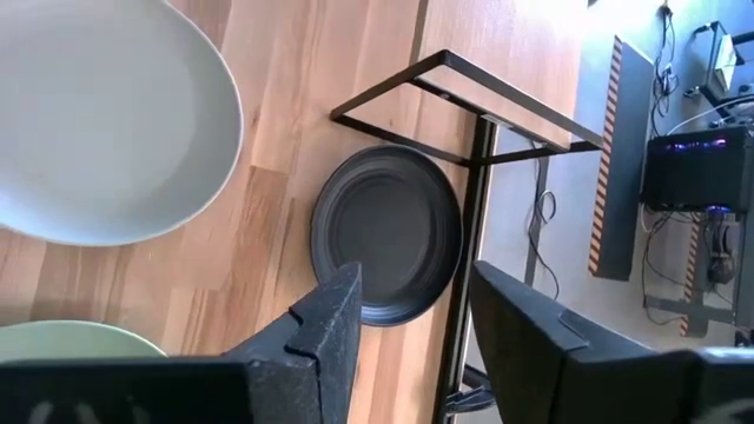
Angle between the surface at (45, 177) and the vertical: 89 degrees
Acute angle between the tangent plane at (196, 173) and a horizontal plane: 36 degrees
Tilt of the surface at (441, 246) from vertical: 58 degrees
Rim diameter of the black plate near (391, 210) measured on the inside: 180 mm
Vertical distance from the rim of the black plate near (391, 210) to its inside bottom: 20 mm
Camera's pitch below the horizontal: 58 degrees
